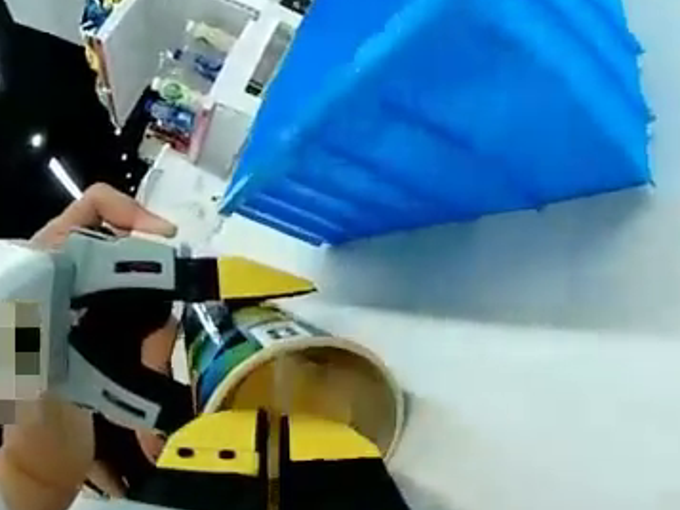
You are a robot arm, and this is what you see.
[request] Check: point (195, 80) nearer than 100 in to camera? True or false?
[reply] true
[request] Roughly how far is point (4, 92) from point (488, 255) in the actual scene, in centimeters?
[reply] Roughly 386.6 cm in a straight line.
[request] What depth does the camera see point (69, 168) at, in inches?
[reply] The depth is 167.6 in.
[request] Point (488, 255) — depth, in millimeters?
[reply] The depth is 155 mm.
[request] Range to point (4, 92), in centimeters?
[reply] Roughly 232.8 cm.
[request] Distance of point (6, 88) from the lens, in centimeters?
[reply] Roughly 233.4 cm.
